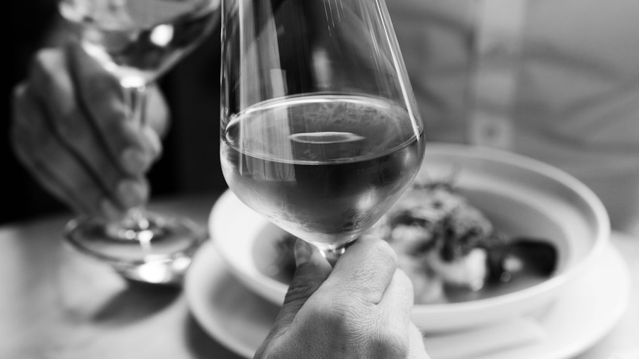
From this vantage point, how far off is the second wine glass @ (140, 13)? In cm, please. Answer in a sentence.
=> Measured from the camera, the second wine glass @ (140, 13) is 84 centimetres away.
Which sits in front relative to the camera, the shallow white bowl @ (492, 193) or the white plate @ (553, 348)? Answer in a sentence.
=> Of the shallow white bowl @ (492, 193) and the white plate @ (553, 348), the camera is closer to the white plate.
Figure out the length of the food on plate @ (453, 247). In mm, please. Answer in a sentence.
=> The longest visible dimension of the food on plate @ (453, 247) is 168 millimetres.
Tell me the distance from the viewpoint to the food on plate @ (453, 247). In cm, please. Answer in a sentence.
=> The range from the camera to the food on plate @ (453, 247) is 86 centimetres.
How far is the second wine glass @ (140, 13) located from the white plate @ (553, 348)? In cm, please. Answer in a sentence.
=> The second wine glass @ (140, 13) and the white plate @ (553, 348) are 30 centimetres apart.
